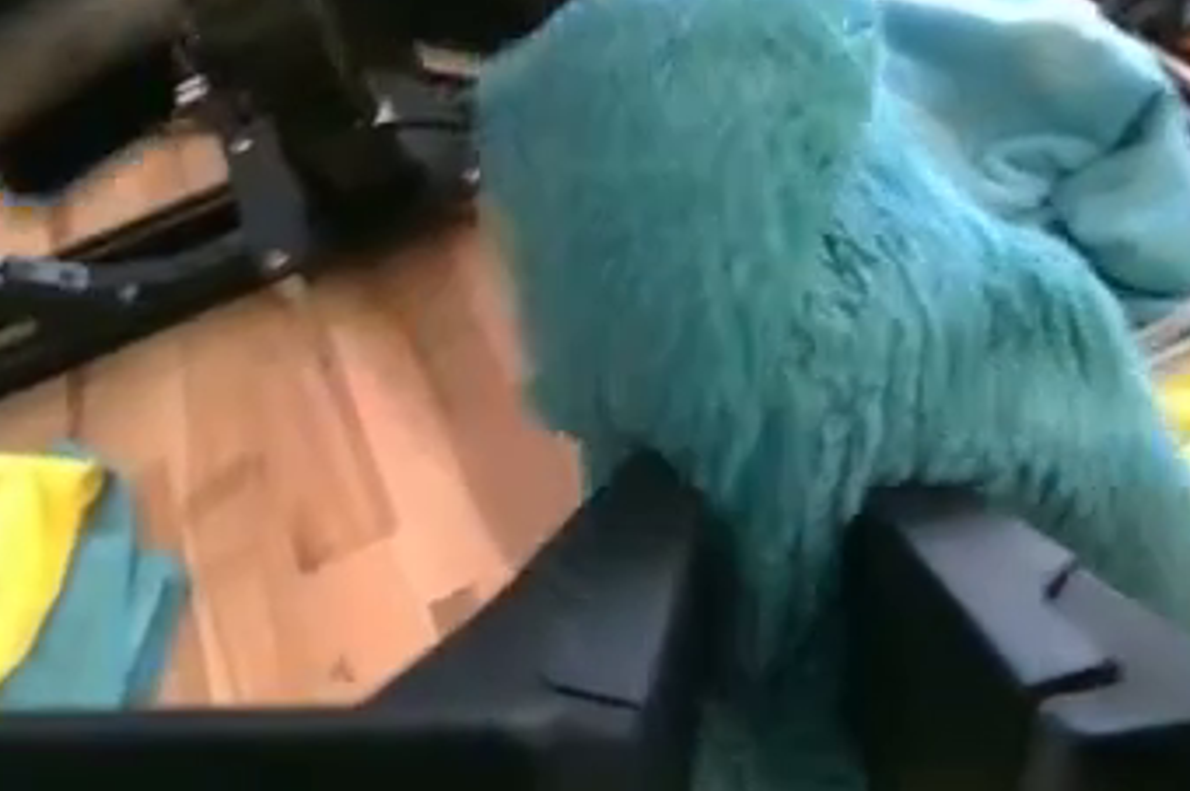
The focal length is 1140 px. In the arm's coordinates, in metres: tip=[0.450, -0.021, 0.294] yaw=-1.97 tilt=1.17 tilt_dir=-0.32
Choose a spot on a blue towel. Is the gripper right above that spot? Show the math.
Blue towel: at (824, 166)
Where the gripper would land: (779, 474)
Gap right in the image ≈ 0.008 m
Gap up in the image ≈ 0.012 m
Image right, in the arm's axes = (cos(yaw), sin(yaw)) = (cos(-1.97), sin(-1.97)) = (-0.389, -0.921)
Image up, in the arm's axes = (-sin(yaw), cos(yaw)) = (0.921, -0.389)
Move = gap right × image right + gap up × image up = 0.008 × (-0.389, -0.921) + 0.012 × (0.921, -0.389) = (0.008, -0.012) m
New position = tip + move = (0.450, -0.021) + (0.008, -0.012) = (0.458, -0.033) m
Length of the move = √(0.008² + (-0.012)²) = 0.014 m
Lined up (within 0.02 m)? 0.014 < 0.02, so yes
